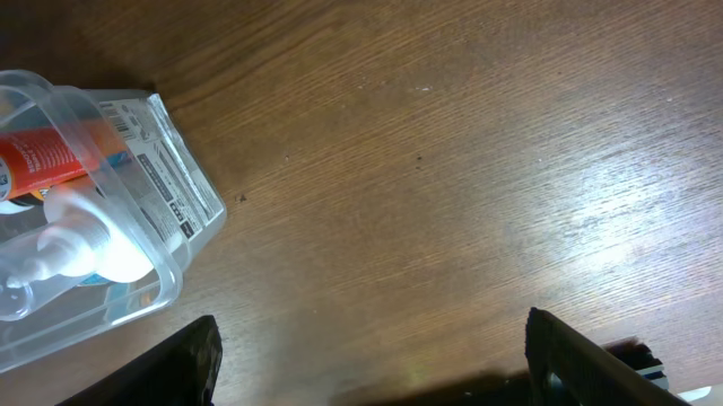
**Question:** my fingertips and the container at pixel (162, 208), less than 10 centimetres apart? Answer yes or no.
**Answer:** no

